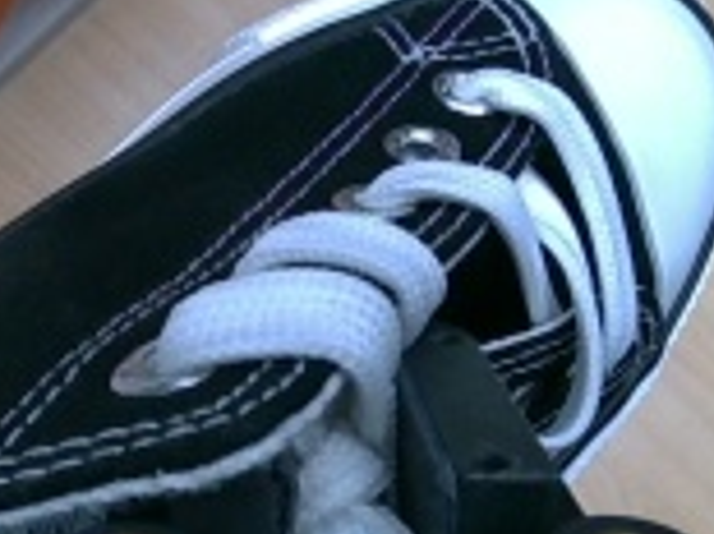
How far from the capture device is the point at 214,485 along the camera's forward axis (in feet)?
0.26

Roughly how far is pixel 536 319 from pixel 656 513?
22.2 centimetres

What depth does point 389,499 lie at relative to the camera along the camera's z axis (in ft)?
0.30

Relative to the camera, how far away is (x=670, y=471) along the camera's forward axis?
338 millimetres

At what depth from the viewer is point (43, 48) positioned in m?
0.29

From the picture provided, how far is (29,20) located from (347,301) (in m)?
0.22

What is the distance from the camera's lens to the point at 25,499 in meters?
0.08

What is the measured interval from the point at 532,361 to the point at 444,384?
4.6 centimetres

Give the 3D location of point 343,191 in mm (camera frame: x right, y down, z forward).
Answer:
(-2, -9, 123)

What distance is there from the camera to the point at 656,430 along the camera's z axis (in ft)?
1.11

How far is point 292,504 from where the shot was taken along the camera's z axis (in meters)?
0.09

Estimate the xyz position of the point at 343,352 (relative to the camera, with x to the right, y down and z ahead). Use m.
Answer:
(-0.001, 0.008, 0.090)

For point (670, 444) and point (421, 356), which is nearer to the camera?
point (421, 356)

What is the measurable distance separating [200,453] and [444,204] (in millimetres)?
55

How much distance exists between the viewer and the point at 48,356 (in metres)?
0.09

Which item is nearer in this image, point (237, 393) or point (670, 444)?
point (237, 393)

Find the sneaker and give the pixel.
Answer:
(186,273)
